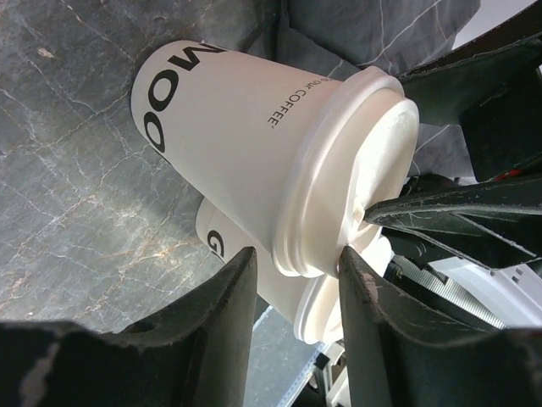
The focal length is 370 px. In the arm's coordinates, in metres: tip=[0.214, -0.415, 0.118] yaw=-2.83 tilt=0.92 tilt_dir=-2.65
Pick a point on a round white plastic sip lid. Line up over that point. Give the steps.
Round white plastic sip lid: pixel (348, 173)
Spot straight below the gripper: (136, 157)
Error right in the image ≈ 0.008 m
Error up in the image ≈ 0.042 m (measured in the arm's xy plane; from this camera angle, the point appears below the landing spot)
Image right, in the arm's axes = (cos(yaw), sin(yaw)) = (cos(-2.83), sin(-2.83)) = (-0.952, -0.307)
Image up, in the arm's axes = (-sin(yaw), cos(yaw)) = (0.307, -0.952)
Move = error right × image right + error up × image up = 0.008 × (-0.952, -0.307) + 0.042 × (0.307, -0.952) = (0.005, -0.042) m
Target = tip + move = (0.214, -0.415) + (0.005, -0.042) = (0.219, -0.457) m
Distance to move = √(0.005² + (-0.042)²) = 0.042 m
Lined up to begin with (within 0.02 m)? 0.042 ≥ 0.02, so no
